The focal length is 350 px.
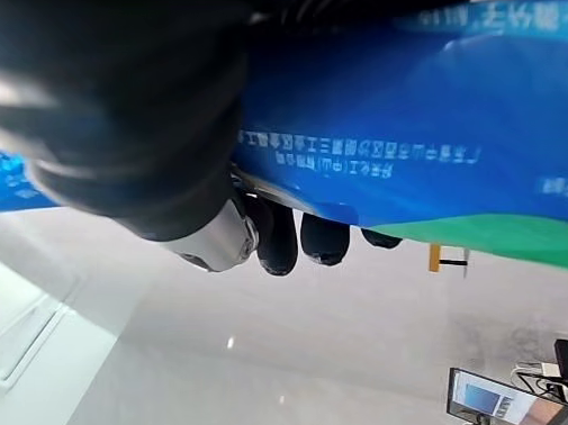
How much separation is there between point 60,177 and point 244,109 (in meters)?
0.042

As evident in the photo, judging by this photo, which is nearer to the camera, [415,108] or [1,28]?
[1,28]

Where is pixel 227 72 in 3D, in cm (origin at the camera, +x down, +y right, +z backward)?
(-2.7, -1.1, -7.1)

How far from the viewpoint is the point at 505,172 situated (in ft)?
0.239

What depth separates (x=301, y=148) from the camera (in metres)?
0.089

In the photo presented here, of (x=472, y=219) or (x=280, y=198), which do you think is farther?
(x=280, y=198)

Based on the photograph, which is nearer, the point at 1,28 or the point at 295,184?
the point at 1,28

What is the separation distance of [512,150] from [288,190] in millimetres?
51

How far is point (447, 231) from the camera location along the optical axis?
8.6 centimetres

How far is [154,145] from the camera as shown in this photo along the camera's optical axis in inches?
2.57

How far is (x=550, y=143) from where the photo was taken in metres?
0.071

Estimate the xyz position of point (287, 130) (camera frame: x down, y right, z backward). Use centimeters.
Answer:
(-2.0, 0.1, -9.0)

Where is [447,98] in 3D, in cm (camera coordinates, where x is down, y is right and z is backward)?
(-2.5, 3.6, -7.9)

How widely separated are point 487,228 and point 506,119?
0.084 feet

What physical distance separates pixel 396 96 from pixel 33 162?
0.076m

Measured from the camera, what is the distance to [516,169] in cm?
7.2

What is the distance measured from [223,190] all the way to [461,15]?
0.064m

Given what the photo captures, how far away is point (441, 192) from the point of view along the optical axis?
7.8 centimetres

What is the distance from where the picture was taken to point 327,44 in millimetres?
86

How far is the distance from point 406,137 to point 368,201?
0.055 feet

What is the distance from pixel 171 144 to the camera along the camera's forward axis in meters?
0.067

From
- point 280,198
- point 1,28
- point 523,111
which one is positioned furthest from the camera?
point 280,198

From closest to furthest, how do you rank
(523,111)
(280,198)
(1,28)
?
(1,28) < (523,111) < (280,198)
